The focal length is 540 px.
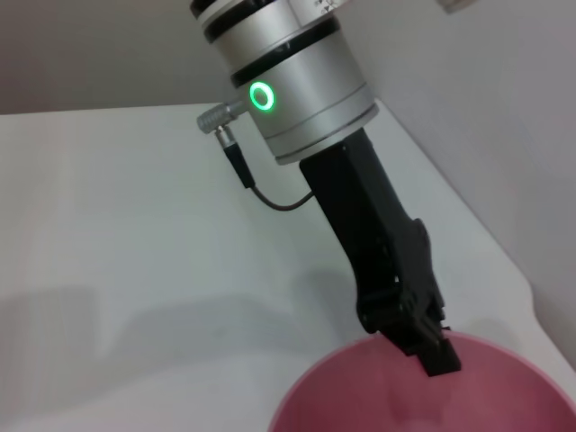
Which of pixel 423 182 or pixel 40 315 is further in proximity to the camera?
pixel 423 182

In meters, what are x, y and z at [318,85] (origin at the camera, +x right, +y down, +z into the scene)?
(0.012, -0.065, 0.271)

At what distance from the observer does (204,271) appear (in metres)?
0.508

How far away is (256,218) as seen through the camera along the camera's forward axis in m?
0.567

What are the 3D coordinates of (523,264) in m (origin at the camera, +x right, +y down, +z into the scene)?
(0.234, 0.048, 0.562)

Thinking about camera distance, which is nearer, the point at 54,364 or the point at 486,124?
the point at 54,364

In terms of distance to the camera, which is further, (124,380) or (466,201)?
(466,201)

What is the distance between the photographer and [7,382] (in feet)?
1.335

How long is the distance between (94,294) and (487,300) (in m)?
0.362

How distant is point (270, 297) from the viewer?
0.494m

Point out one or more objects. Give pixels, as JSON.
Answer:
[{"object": "bowl", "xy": [378, 405]}]

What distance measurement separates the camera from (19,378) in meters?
0.411

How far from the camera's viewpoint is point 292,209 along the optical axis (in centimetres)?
57.7

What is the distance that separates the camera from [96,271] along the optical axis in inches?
19.45

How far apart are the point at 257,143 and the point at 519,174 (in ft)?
0.963

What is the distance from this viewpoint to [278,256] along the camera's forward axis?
53.0 centimetres

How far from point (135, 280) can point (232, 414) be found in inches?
6.19

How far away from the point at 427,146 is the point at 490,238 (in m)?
0.153
